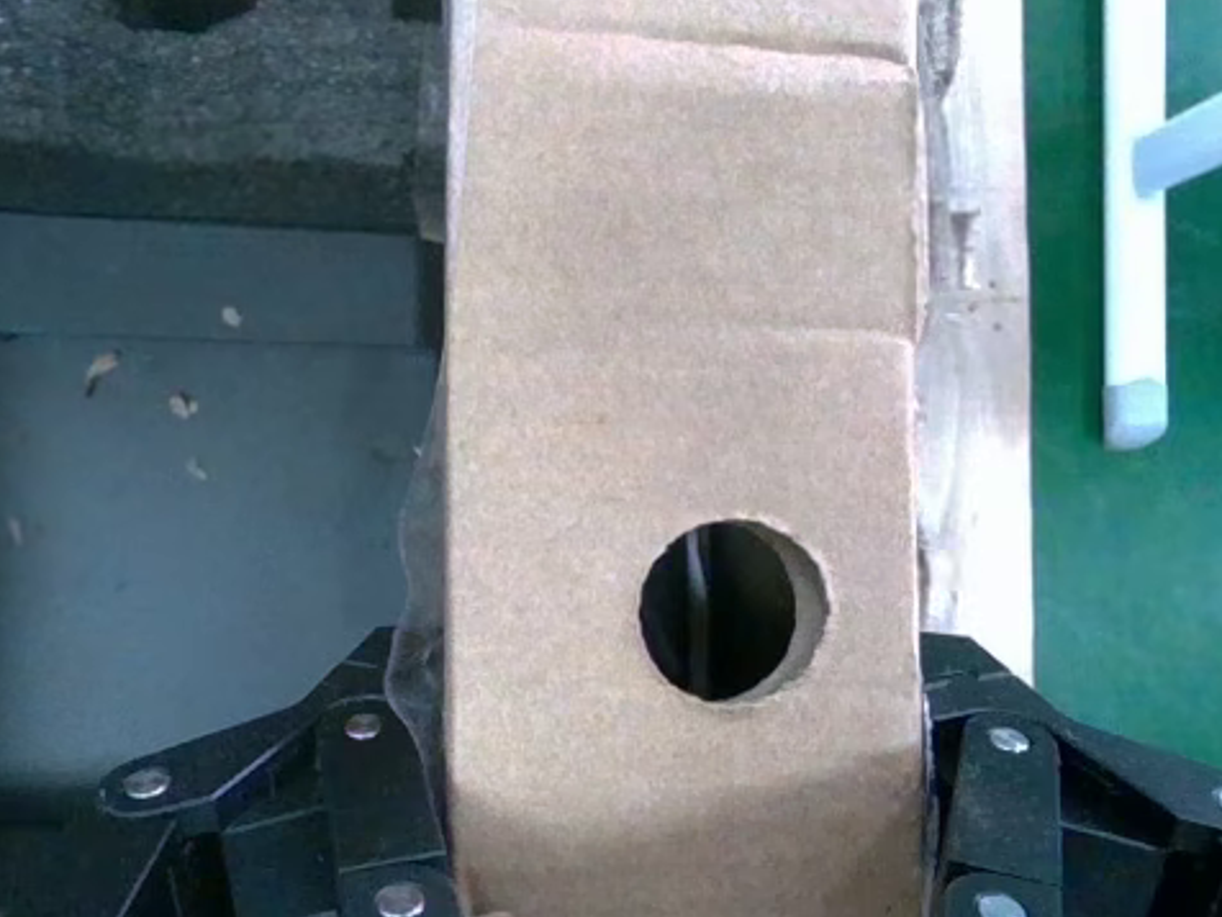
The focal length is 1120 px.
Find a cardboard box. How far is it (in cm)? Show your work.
Position in the image: (684, 229)
Endpoints: (447, 510), (912, 512)
Size in pixels = sqrt((912 - 447)**2 + (512 - 510)**2) = 465 px
True size ~ 4.8 cm
Depth = focal length * true size / size in pixels = 1120 * 4.8 / 465 = 11.6 cm
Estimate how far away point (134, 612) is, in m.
0.395
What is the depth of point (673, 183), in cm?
11.5
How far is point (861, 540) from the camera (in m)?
0.117
